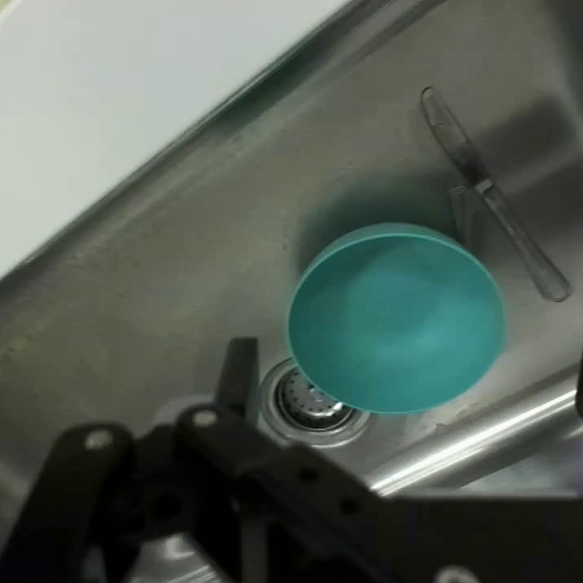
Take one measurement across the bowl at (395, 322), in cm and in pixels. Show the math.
Physical span: about 17.7 cm
Opposite edges: (332, 397), (458, 245)
Apparent span = sqrt((458 - 332)^2 + (397 - 245)^2) = 197 px
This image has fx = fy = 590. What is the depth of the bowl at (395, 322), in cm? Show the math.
Depth = focal length * physical span / apparent span = 590 * 17.7 / 197 = 53.0 cm
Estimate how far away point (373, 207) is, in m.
0.486
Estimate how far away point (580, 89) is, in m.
0.431
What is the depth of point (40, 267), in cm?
51.1
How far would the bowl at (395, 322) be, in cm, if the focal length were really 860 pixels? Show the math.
Depth = focal length * physical span / apparent span = 860 * 17.7 / 197 = 77.3 cm
